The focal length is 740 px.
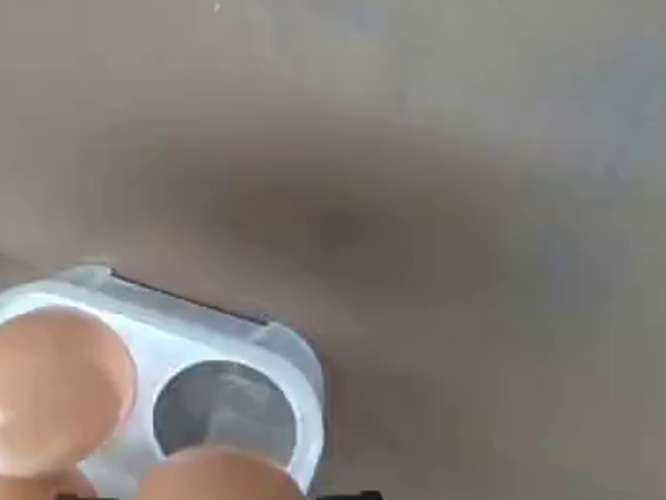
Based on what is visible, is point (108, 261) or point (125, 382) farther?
point (108, 261)

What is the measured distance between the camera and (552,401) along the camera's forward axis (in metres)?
0.228

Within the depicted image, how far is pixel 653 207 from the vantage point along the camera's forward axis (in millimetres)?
215

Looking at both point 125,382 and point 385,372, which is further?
point 385,372

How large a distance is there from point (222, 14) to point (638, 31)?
112 millimetres

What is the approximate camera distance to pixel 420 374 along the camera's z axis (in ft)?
0.748

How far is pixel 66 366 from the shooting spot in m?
0.184

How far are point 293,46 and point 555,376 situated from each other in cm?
12.3

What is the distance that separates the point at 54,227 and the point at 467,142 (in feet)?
0.415

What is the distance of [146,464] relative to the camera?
0.675 feet

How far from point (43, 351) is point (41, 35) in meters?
0.095

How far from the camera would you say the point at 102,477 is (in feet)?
0.678

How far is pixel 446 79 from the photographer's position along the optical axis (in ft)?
0.692

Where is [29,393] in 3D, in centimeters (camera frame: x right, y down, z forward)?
(-7.6, 3.6, 17.7)

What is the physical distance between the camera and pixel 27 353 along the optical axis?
0.182 metres

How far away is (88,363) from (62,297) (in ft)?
0.068

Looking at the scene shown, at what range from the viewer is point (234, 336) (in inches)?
7.89

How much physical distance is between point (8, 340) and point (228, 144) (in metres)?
0.083

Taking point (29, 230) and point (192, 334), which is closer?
point (192, 334)

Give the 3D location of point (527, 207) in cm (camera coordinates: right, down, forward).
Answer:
(5.5, -1.2, 21.7)

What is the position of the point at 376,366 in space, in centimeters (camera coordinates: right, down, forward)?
(1.3, 3.6, 22.8)
